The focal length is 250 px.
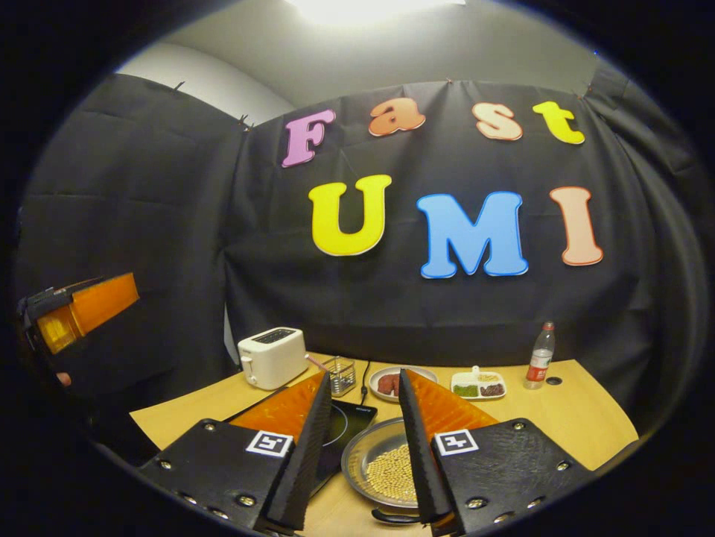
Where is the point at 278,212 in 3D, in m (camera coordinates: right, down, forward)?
(-0.340, -0.274, 0.962)

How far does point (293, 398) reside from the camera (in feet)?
0.342

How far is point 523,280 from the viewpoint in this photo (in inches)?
25.03

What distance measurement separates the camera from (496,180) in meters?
0.673

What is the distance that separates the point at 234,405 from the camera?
469 mm

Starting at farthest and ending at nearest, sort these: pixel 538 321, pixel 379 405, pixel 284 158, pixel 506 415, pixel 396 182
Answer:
1. pixel 284 158
2. pixel 396 182
3. pixel 538 321
4. pixel 379 405
5. pixel 506 415

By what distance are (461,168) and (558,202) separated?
1.255 feet

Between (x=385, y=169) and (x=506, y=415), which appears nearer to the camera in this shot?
(x=506, y=415)

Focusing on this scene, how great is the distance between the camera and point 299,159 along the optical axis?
913mm

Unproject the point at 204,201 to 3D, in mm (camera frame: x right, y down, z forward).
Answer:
(-752, -379, 960)

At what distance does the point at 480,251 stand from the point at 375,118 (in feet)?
2.495

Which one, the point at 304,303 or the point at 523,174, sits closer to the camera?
the point at 523,174

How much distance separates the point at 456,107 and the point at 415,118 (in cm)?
19.5

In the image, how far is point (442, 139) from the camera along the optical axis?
0.746 meters

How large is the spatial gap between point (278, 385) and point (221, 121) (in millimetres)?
1471

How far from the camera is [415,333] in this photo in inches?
30.58

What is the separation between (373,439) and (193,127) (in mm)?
1725

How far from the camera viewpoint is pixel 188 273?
96.9 centimetres

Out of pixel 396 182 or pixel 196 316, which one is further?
pixel 196 316

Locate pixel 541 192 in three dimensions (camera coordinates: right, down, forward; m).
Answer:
(0.628, -0.304, 0.601)

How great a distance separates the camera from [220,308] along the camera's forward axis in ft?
3.458

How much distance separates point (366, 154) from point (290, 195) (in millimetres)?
364

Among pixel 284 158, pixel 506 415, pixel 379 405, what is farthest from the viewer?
pixel 284 158
